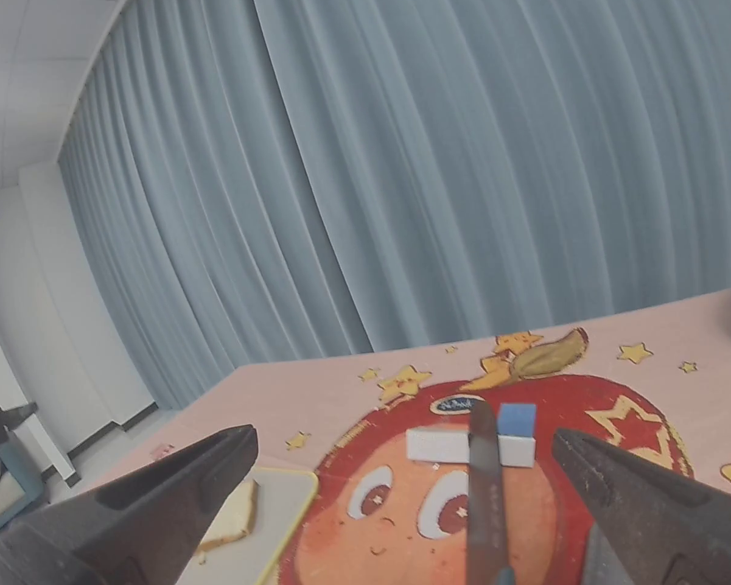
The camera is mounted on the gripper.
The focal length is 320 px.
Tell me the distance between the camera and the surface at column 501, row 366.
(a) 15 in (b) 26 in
a
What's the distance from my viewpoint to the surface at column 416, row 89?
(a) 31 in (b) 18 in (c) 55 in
a
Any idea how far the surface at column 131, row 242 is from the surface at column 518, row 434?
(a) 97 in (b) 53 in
a
